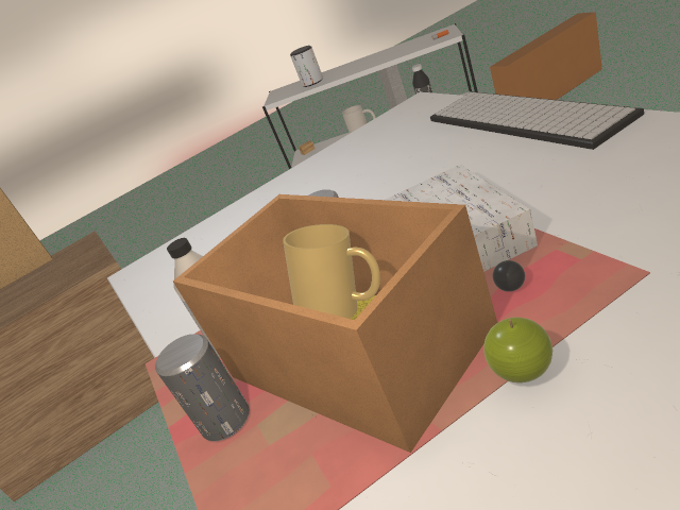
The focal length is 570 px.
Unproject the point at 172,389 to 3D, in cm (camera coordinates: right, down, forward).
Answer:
(-18.9, 15.2, 64.1)

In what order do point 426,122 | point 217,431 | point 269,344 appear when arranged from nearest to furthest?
point 269,344
point 217,431
point 426,122

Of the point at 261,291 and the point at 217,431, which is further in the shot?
the point at 261,291

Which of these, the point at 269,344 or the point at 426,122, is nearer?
the point at 269,344

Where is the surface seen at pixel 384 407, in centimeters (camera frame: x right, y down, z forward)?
(4.3, 14.8, 55.0)

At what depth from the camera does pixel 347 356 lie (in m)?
0.531

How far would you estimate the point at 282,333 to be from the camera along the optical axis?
0.589 metres

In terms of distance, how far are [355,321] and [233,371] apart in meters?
0.319

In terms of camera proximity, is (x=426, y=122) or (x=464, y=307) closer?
(x=464, y=307)

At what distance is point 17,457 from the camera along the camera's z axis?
207.9 centimetres

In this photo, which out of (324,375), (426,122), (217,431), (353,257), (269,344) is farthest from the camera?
(426,122)

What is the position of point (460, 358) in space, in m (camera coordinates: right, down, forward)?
(0.134, 0.115, 0.628)

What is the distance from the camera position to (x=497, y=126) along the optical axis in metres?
1.115

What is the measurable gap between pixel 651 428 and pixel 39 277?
7.312ft

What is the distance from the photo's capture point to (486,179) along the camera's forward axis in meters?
0.989

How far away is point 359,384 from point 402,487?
0.107 meters

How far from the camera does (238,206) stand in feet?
4.208

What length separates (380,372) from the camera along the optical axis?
0.524 meters

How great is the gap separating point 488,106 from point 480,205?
1.616ft

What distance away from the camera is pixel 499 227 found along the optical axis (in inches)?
29.55

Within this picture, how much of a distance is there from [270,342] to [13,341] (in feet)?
5.615

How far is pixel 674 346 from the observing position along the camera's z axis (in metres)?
0.572

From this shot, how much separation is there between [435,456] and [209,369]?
264 mm
